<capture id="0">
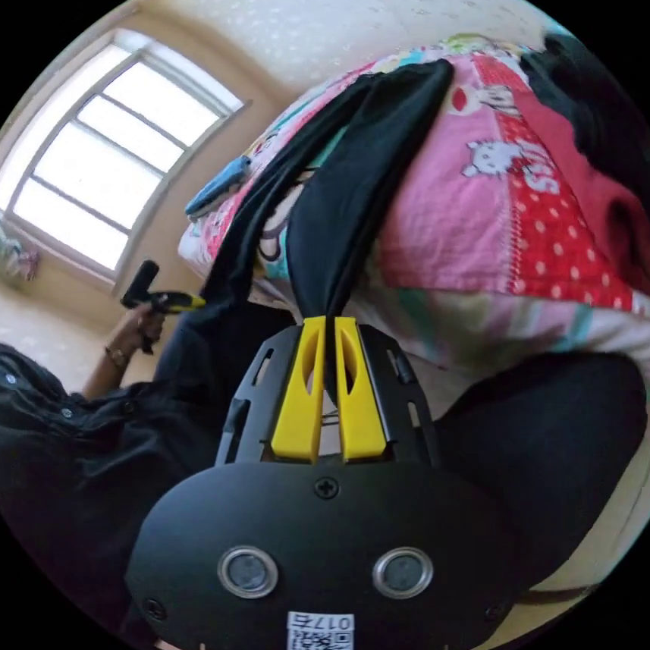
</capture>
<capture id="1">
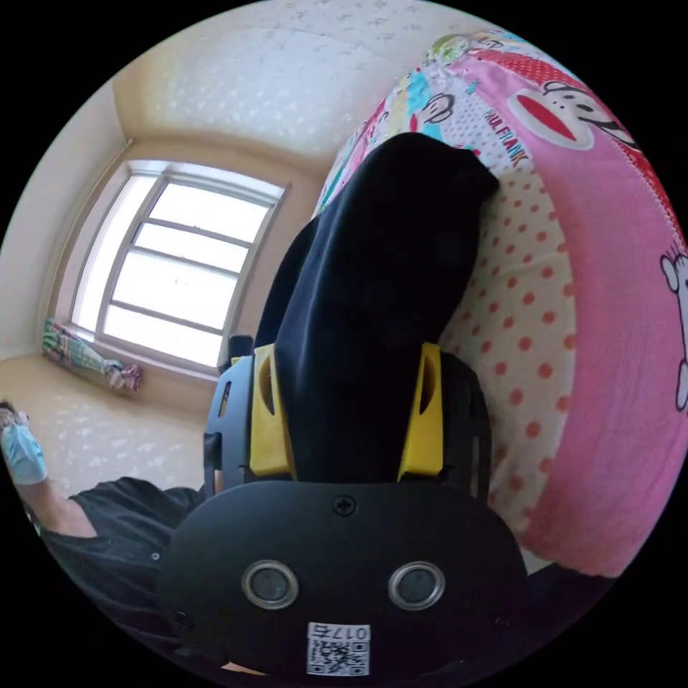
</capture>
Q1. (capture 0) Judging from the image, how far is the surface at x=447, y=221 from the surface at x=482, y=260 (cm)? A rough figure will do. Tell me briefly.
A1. Roughly 4cm in a straight line.

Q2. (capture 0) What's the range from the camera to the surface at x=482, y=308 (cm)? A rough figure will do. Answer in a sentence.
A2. Its depth is about 13cm.

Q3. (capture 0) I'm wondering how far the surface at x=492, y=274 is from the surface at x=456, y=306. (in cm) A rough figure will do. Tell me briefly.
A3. Straight line: 4cm.

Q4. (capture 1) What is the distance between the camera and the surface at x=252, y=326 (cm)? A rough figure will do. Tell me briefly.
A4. Roughly 147cm.

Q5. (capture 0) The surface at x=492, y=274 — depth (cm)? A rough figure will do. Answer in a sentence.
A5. The surface at x=492, y=274 sits about 11cm away.

